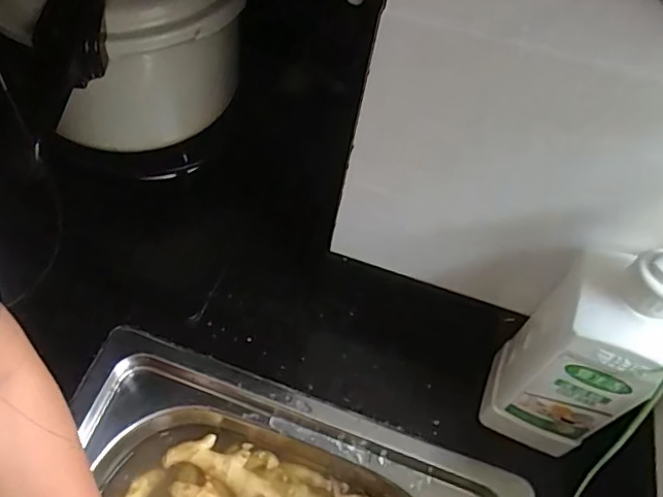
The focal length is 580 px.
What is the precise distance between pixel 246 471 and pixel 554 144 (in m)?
0.412

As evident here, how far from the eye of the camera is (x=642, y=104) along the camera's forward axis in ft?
1.181

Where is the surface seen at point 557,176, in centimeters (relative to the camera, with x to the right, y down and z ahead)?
(15.5, -5.1, 42.3)

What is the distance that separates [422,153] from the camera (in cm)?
44.2

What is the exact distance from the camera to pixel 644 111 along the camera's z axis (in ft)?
1.194

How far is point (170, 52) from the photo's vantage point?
0.503m

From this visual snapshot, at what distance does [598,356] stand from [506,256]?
0.109 m

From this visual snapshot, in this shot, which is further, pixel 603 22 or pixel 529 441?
pixel 529 441

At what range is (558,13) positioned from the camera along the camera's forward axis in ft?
1.062

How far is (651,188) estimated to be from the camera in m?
0.406

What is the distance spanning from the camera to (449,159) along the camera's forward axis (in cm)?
43.9

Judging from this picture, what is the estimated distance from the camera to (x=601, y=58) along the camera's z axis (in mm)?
339

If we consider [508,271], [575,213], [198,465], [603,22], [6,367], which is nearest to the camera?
[603,22]

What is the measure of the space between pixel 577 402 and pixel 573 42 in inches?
10.74

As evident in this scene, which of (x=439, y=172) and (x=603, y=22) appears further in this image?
(x=439, y=172)

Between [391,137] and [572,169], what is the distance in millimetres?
124

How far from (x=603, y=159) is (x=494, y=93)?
3.40 inches

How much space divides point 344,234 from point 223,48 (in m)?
0.219

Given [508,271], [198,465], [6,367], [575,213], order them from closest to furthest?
[6,367] → [575,213] → [508,271] → [198,465]

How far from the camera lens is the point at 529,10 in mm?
326

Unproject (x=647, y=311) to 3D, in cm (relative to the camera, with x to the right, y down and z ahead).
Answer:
(19.5, 3.9, 39.3)

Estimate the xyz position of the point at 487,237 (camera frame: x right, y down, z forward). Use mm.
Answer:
(124, -10, 488)

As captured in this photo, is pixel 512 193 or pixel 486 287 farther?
pixel 486 287
